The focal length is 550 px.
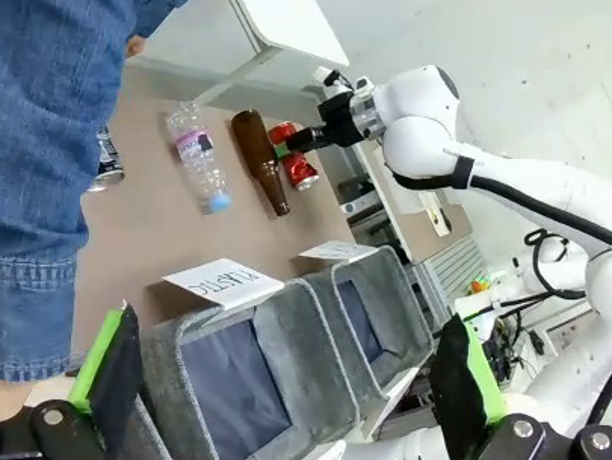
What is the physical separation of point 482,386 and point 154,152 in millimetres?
702

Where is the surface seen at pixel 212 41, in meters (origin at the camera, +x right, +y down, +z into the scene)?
(-0.454, -0.930, 2.579)

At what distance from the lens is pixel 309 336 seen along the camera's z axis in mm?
758

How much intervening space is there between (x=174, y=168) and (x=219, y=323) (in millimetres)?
236

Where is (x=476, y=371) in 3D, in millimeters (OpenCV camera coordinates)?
(39, 32, 118)

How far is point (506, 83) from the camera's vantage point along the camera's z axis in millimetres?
3426

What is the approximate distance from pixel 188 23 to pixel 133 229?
198.6 cm

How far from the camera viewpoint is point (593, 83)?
10.347 feet

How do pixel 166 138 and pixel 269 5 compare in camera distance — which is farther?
pixel 269 5

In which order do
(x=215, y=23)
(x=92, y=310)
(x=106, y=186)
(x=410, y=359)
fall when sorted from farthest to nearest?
(x=215, y=23)
(x=410, y=359)
(x=106, y=186)
(x=92, y=310)

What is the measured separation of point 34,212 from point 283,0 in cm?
146.2

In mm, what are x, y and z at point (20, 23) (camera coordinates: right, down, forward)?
(-147, -106, 244)

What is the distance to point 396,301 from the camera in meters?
1.055

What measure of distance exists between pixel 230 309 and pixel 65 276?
299 mm

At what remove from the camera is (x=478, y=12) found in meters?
3.472

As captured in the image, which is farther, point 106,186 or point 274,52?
point 274,52

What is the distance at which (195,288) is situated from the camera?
612 millimetres

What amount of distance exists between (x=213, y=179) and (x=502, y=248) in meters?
2.696

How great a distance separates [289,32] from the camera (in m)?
1.491

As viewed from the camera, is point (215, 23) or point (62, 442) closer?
point (62, 442)

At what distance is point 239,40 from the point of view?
8.726 ft

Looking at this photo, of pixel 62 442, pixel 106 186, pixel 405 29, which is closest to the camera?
pixel 62 442

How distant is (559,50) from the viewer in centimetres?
324.0
